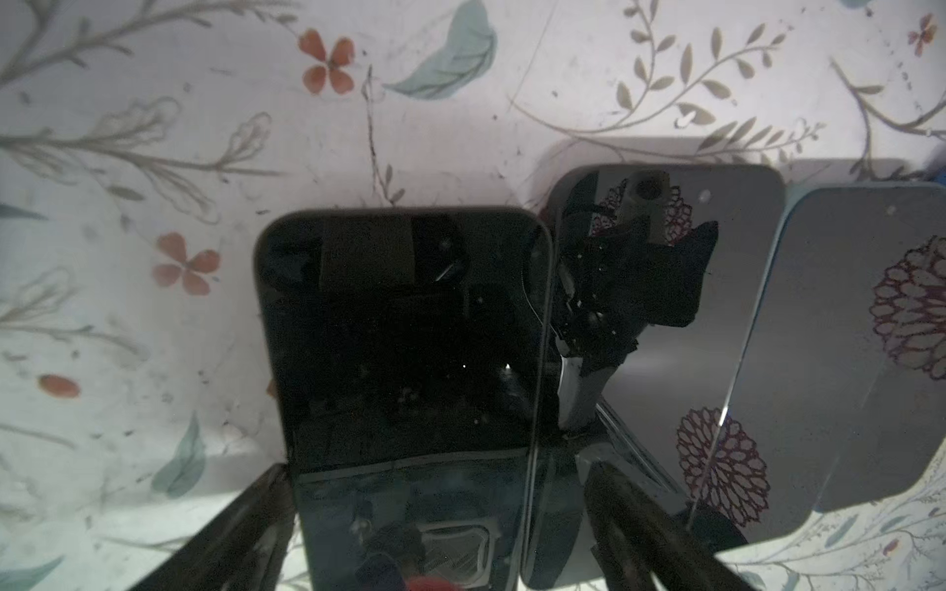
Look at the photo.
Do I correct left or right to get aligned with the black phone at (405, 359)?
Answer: left
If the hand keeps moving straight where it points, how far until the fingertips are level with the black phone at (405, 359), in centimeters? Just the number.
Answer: 0.8
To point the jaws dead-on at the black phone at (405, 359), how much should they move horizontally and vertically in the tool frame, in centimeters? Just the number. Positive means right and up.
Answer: [-1.2, 3.4]
